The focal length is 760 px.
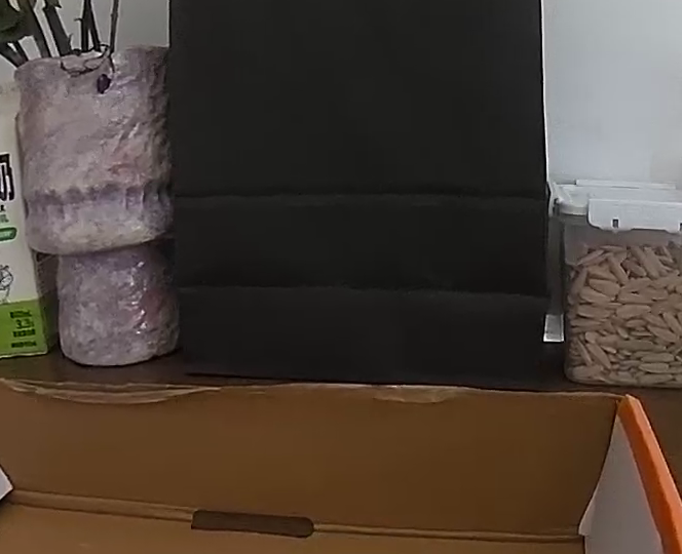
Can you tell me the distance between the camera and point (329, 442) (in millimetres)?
320

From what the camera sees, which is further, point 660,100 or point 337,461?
point 660,100

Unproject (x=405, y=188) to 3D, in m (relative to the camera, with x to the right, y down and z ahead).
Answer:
(0.040, -0.057, 0.481)

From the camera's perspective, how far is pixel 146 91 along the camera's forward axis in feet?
1.755

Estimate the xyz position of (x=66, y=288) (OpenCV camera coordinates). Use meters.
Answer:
(-0.215, 0.004, 0.574)

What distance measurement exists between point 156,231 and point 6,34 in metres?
0.196

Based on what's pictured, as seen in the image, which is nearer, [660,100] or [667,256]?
[667,256]

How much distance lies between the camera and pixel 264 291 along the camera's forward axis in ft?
1.702

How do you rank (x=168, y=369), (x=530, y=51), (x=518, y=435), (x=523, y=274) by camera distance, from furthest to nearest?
1. (x=168, y=369)
2. (x=523, y=274)
3. (x=530, y=51)
4. (x=518, y=435)

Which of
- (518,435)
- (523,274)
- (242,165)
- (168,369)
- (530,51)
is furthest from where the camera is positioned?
(168,369)

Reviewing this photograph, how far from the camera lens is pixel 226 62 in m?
0.499

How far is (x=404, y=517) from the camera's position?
322 millimetres

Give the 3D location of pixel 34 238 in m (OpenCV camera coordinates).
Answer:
(-0.232, -0.036, 0.551)

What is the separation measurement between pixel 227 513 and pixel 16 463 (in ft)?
0.383

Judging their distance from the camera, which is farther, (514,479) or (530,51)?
(530,51)

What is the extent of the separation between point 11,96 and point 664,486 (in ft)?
1.871

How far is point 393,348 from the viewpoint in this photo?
502mm

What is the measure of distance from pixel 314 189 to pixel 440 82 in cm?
10.7

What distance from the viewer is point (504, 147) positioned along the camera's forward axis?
453 mm

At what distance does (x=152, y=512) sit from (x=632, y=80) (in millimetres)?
442

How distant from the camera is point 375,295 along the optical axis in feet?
1.638

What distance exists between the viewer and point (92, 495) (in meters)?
0.353

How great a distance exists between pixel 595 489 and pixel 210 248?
31.8 centimetres
